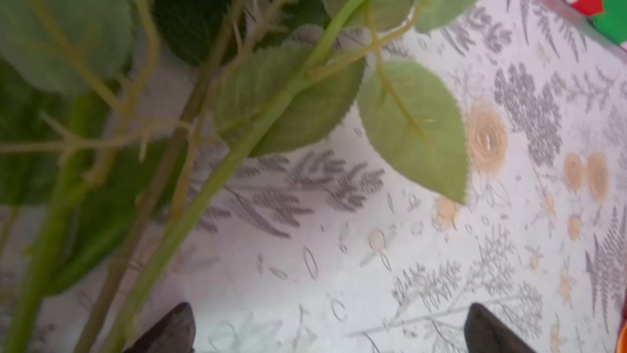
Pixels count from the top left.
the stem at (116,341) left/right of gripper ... left
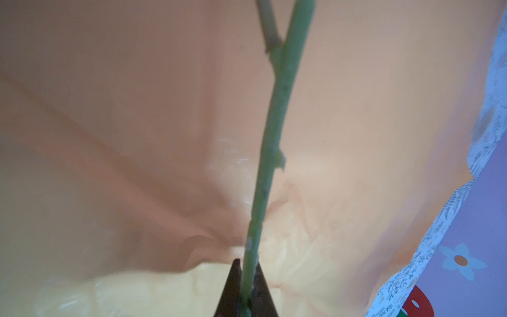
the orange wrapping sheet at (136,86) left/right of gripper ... left
